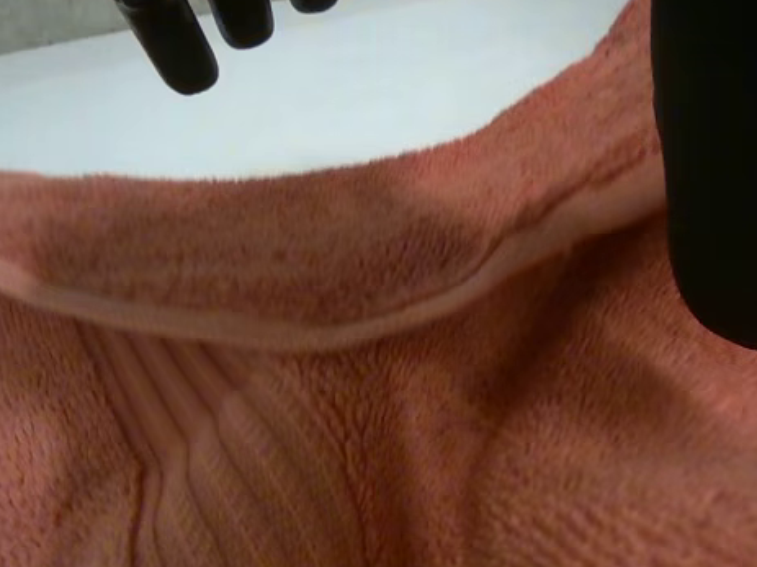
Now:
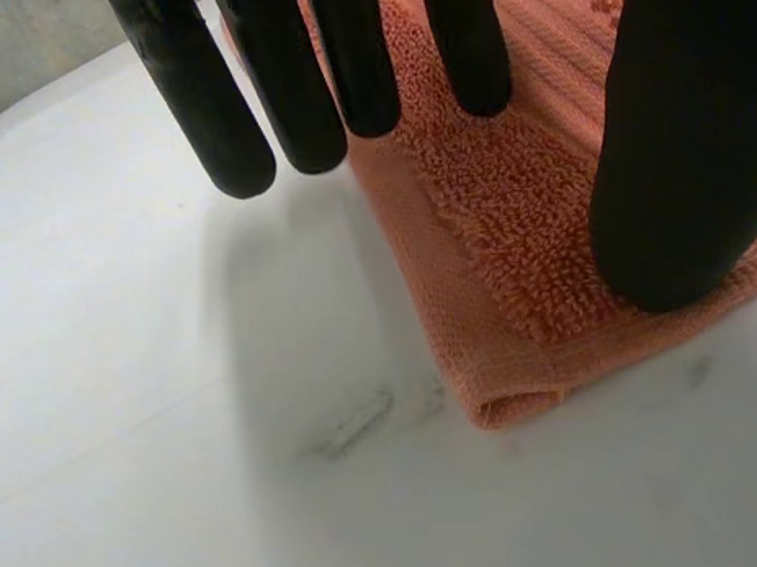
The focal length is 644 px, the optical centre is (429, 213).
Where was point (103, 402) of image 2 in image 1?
out of view
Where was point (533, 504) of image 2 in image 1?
out of view
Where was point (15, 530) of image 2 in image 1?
out of view
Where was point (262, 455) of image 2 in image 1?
out of view
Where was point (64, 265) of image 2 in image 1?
out of view
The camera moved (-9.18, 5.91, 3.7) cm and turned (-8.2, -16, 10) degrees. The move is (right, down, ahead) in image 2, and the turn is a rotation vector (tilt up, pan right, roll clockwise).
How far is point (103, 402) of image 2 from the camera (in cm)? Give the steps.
Match in image 1: out of view, so can't triangulate
Estimated depth ≈ 14.3 cm
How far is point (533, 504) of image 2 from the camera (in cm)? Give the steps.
Match in image 1: out of view, so can't triangulate
Estimated depth ≈ 8.4 cm
